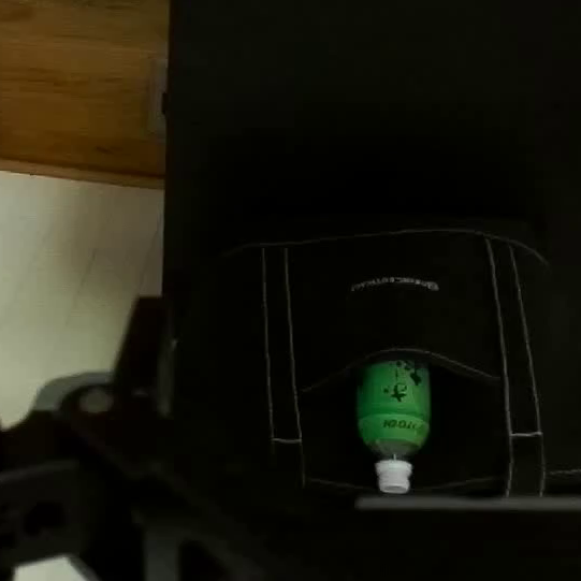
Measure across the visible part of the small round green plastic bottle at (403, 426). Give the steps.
Real span ≈ 5.9 cm
Endpoints: (359, 426), (429, 426)
Span in the image = 429 - 359 = 70 px
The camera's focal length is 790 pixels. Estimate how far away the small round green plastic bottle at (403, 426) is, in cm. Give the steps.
Distance from the camera = focal length · real span / span in the image = 790 · 5.9 / 70 = 66.6 cm
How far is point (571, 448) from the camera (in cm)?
66.4
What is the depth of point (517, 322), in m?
0.74
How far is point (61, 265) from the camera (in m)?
1.21
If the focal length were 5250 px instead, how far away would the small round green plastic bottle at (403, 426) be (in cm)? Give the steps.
Distance from the camera = focal length · real span / span in the image = 5250 · 5.9 / 70 = 442.5 cm
